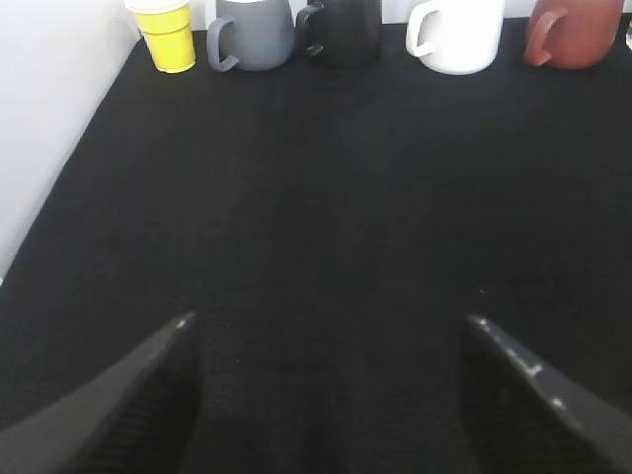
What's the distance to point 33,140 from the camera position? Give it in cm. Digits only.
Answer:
43.2
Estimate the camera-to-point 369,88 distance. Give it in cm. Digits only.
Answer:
51.2
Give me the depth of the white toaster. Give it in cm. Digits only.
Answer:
not visible
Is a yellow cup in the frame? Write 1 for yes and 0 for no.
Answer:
1
